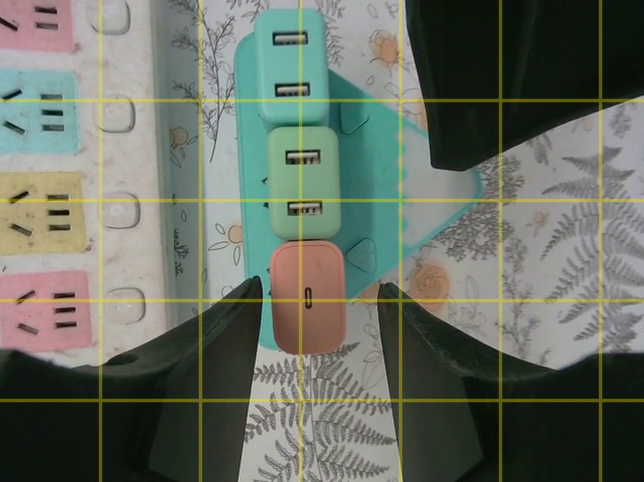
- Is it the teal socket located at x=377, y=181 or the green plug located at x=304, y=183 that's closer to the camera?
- the green plug
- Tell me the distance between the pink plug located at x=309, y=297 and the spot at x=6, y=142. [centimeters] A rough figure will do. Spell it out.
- fourteen centimetres
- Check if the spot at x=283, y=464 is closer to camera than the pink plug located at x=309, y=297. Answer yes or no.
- no
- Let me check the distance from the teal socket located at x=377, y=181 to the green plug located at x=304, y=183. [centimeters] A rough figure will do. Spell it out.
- six centimetres
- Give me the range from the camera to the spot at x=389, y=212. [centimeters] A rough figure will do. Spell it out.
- nineteen centimetres
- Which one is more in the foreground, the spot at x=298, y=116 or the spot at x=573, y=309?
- the spot at x=298, y=116
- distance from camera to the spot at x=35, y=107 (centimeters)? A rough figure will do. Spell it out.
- sixteen centimetres
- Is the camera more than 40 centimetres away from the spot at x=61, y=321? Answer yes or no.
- no
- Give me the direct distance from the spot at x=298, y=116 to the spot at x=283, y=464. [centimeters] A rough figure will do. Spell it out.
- nineteen centimetres
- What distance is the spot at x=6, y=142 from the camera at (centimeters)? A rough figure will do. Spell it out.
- sixteen centimetres
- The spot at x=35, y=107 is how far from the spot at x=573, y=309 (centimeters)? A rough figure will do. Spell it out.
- thirty-three centimetres
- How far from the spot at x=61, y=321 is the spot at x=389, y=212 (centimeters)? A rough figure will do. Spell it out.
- fifteen centimetres
